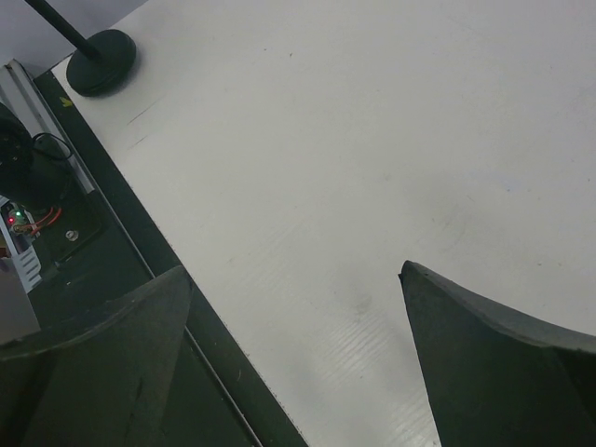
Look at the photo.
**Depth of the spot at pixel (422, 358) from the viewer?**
12.7 centimetres

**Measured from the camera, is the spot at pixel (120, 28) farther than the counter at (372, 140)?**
yes

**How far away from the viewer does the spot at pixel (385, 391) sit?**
30.6 centimetres

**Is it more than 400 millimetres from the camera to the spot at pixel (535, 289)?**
no

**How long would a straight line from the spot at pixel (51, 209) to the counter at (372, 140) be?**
39.4 centimetres

